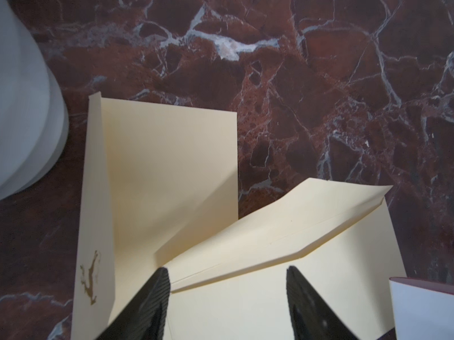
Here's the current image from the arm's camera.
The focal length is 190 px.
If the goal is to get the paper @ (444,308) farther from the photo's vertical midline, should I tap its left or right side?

left

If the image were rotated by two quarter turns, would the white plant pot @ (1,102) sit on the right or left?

right

